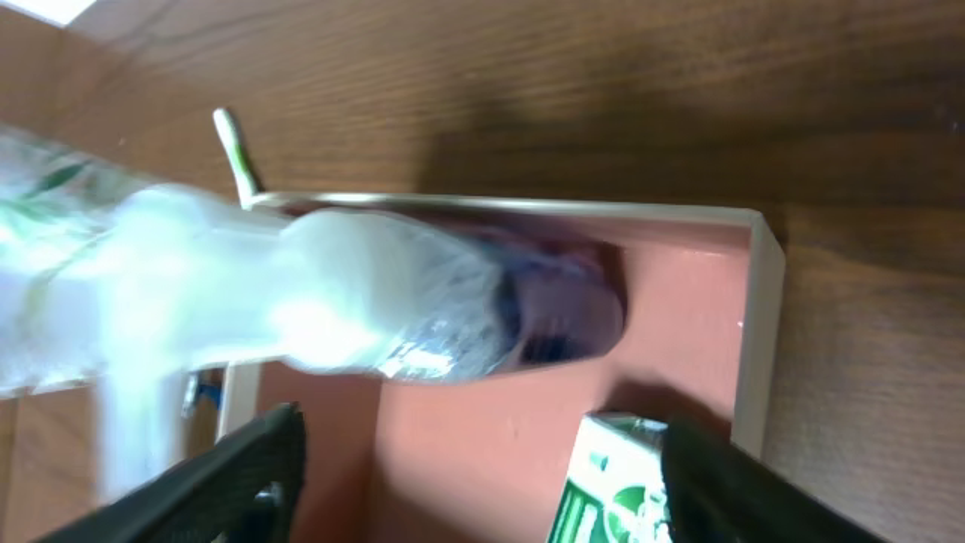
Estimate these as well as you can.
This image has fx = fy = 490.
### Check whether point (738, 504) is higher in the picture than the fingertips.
no

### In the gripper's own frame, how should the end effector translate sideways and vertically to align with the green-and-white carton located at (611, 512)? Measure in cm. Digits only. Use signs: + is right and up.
(5, -8)

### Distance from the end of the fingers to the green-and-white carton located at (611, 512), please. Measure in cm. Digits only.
10

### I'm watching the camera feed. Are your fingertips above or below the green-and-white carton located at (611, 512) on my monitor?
above

